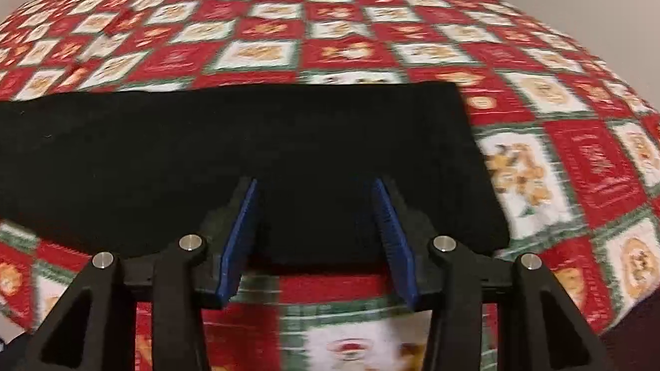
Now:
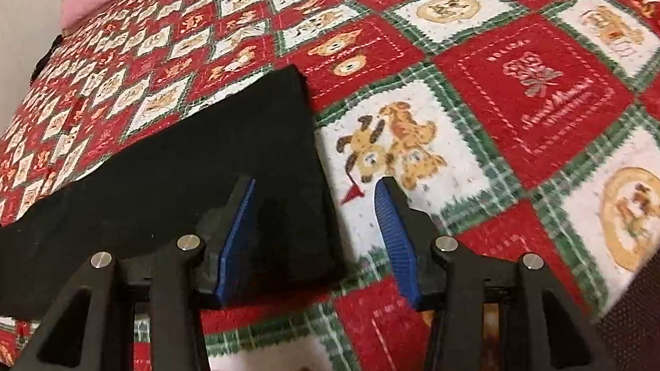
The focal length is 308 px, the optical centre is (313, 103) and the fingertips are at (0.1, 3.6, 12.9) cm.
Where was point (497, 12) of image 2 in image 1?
[578, 108]
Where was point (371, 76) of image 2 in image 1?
[500, 117]
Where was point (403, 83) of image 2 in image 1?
[524, 132]
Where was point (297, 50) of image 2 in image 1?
[423, 68]
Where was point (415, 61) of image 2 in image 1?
[531, 119]
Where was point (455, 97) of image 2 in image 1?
[556, 155]
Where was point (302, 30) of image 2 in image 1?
[418, 52]
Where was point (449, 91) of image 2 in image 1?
[552, 150]
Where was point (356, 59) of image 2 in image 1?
[487, 99]
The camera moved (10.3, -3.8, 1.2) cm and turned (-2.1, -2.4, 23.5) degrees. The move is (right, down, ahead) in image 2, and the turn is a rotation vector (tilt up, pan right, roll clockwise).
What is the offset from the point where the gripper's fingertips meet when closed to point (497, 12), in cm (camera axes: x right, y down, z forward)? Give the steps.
Match in image 1: (578, 108)
Lens distortion: too large to triangulate
Depth ≈ 18.1 cm
Right of the camera ≈ 12.9 cm
Down from the camera ≈ -6.4 cm
Offset = (right, down, depth) - fingertips = (12.9, -6.4, 18.1) - (0.1, 3.6, 12.9) = (12.8, -10.0, 5.2) cm
Between the fingers? no
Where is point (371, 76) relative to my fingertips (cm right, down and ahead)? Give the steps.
Match in image 1: (500, 117)
Lens distortion: too large to triangulate
Depth ≈ 17.7 cm
Right of the camera = (x - centre x) * depth / focal length = (371 - 313) * 17.7 / 308 = 3.3 cm
Down from the camera = (y - centre y) * depth / focal length = (76 - 103) * 17.7 / 308 = -1.6 cm
Offset = (right, down, depth) - fingertips = (3.3, -1.6, 17.7) - (0.1, 3.6, 12.9) = (3.2, -5.2, 4.8) cm
Between the fingers? no
